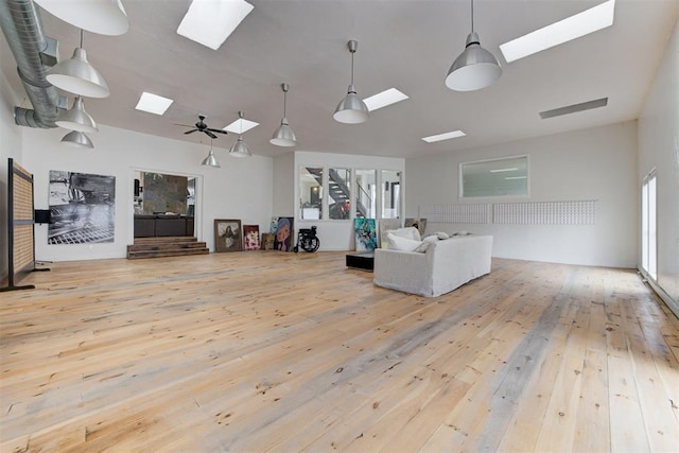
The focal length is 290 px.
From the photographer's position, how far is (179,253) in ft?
26.2

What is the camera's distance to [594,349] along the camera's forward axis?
2.33 meters

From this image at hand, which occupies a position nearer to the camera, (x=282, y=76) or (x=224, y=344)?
(x=224, y=344)

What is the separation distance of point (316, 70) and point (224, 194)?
6039 mm

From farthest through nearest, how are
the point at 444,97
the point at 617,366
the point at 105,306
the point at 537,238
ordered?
the point at 537,238
the point at 444,97
the point at 105,306
the point at 617,366

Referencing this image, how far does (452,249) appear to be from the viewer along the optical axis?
4207 millimetres

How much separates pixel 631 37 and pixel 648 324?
10.8 feet

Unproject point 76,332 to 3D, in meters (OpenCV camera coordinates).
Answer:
(-2.36, 0.95, 2.59)

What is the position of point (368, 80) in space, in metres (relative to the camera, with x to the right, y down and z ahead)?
(0.45, -2.26, 4.44)

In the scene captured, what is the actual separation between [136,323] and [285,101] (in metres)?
4.21

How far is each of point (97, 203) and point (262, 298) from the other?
19.4 ft

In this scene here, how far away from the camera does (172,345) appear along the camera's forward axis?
7.73 feet

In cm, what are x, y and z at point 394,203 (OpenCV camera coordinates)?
(193, -82, 1016)

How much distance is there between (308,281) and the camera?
4773mm

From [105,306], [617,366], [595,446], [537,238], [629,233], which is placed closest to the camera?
[595,446]

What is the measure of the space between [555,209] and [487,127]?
8.97ft

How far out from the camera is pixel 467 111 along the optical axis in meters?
5.76

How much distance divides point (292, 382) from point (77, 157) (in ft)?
25.9

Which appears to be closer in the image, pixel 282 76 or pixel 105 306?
pixel 105 306

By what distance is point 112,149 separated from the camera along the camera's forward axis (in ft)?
23.2

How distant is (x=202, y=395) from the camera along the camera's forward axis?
169 cm

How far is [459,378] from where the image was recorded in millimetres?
1889

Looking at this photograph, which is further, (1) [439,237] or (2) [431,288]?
(1) [439,237]
